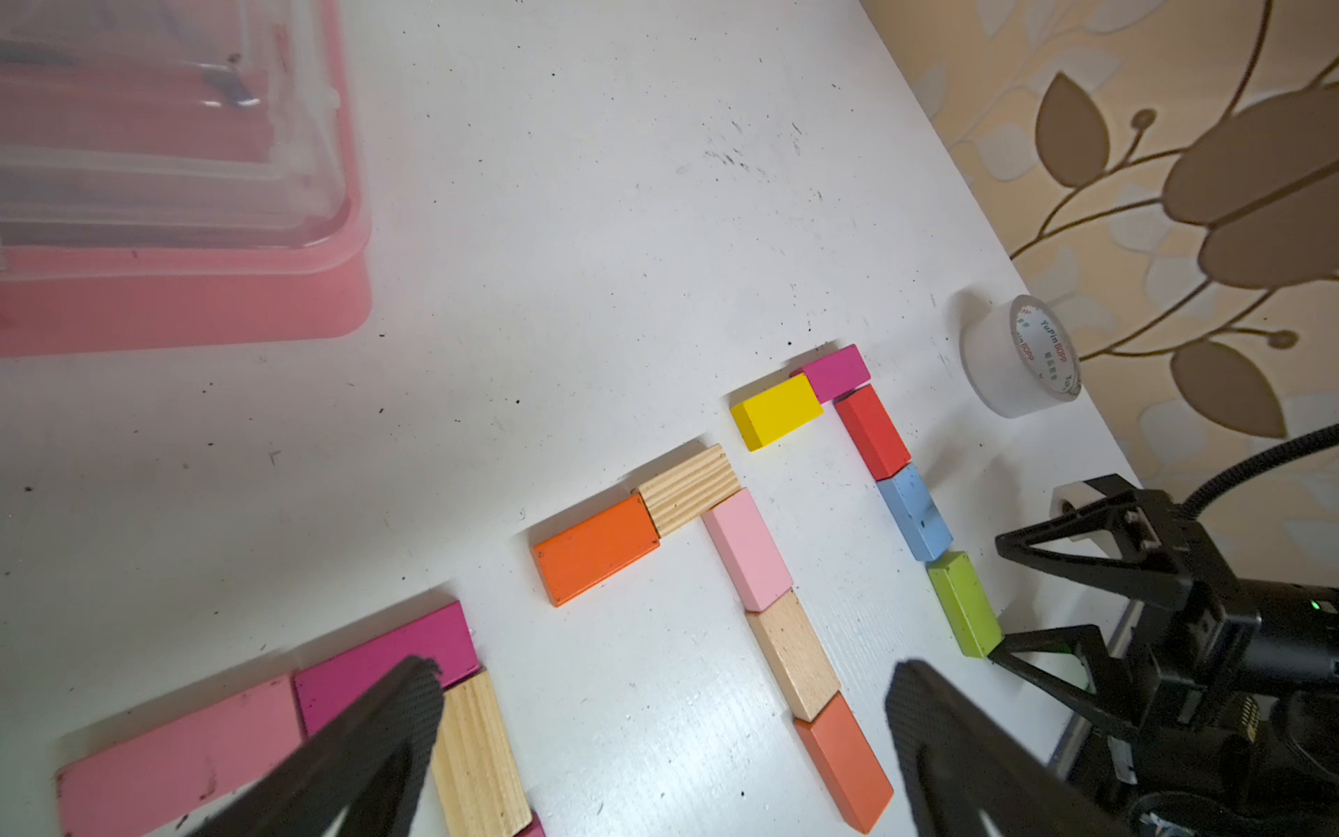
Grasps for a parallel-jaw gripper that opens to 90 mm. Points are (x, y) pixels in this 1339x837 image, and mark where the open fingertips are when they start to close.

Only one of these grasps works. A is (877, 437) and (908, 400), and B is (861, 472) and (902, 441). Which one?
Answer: B

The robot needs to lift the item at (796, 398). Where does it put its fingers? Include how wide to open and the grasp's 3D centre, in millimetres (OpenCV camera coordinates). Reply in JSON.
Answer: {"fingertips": [[831, 437], [893, 406]], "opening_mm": 73, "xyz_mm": [146, 2, 348]}

